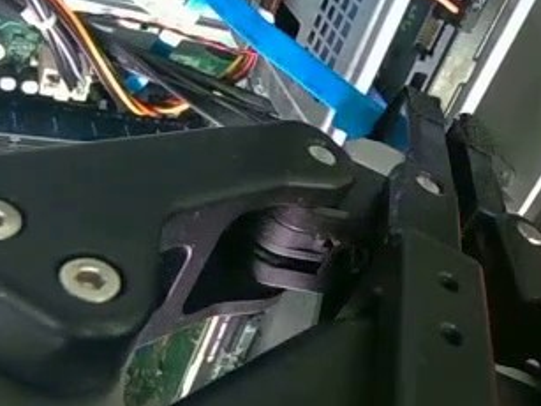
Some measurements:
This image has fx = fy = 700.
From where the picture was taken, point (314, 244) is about 11.3 cm away.
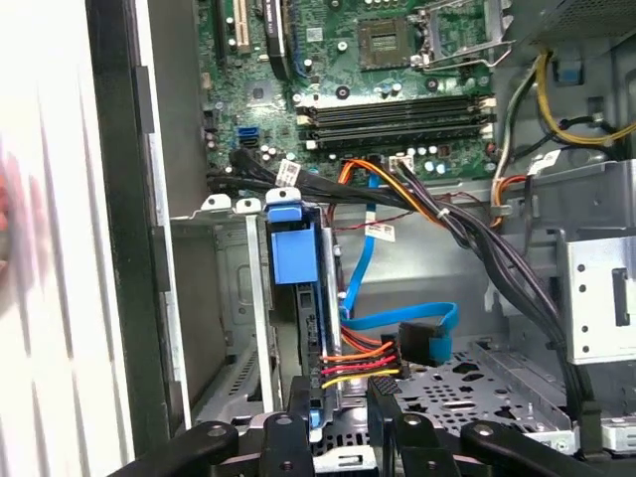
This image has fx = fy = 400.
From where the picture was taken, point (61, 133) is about 36.1 cm away.
